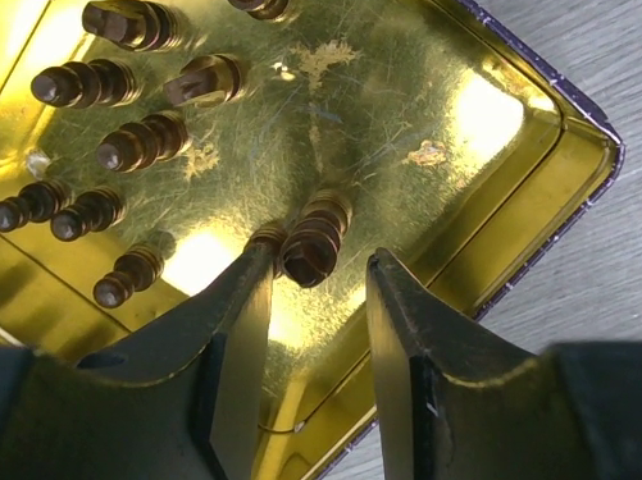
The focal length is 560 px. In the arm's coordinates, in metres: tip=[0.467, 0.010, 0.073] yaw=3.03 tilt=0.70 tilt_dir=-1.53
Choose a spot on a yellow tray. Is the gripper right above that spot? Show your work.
Yellow tray: at (403, 105)
Where the gripper would land: (318, 252)
Offset right in the image ≈ 0.024 m
Offset up in the image ≈ 0.040 m
Image right, in the arm's axes = (cos(yaw), sin(yaw)) = (cos(3.03), sin(3.03)) = (-0.994, 0.111)
Image up, in the arm's axes = (-sin(yaw), cos(yaw)) = (-0.111, -0.994)
Move = offset right · image right + offset up · image up = 0.024 · (-0.994, 0.111) + 0.040 · (-0.111, -0.994) = (-0.028, -0.037) m
Target = tip + move = (0.467, 0.010) + (-0.028, -0.037) = (0.439, -0.027) m
Distance to move = √((-0.028)² + (-0.037)²) = 0.046 m
Lined up (within 0.02 m)? 0.046 ≥ 0.02, so no
